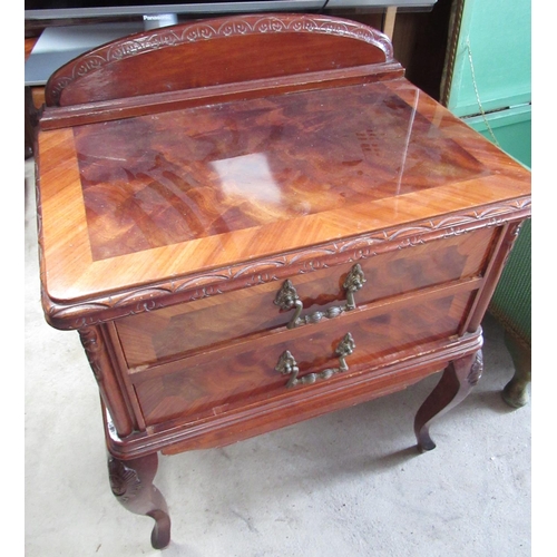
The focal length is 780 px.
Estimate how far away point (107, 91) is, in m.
1.098
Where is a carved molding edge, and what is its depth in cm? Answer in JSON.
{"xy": [277, 267], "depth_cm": 89.5}
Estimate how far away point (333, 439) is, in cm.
147.3
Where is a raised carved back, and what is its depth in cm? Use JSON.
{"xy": [216, 58], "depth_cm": 112.4}
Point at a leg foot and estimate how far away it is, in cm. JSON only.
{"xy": [447, 394], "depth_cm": 128.1}
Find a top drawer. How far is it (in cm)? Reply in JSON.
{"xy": [310, 292], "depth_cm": 97.5}
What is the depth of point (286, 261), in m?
0.895
